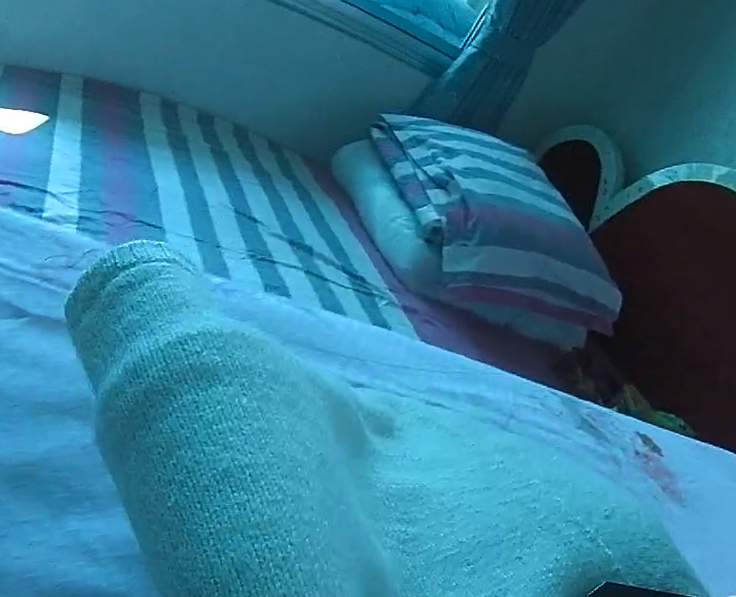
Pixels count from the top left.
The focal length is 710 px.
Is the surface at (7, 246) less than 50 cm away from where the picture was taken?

yep

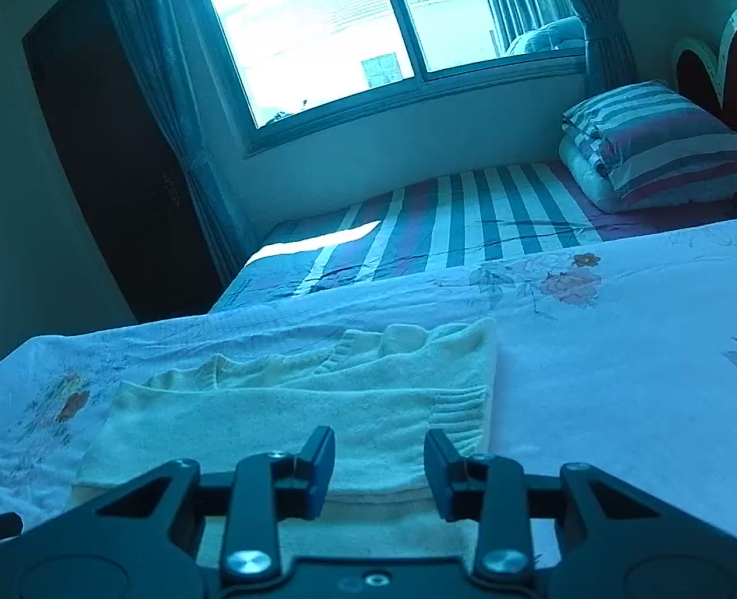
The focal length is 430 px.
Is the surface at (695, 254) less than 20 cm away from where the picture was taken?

nope

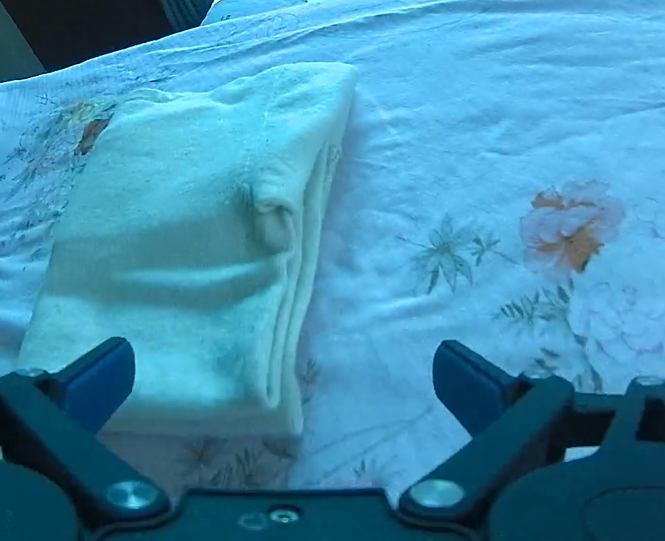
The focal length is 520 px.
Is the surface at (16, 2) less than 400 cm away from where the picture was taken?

yep

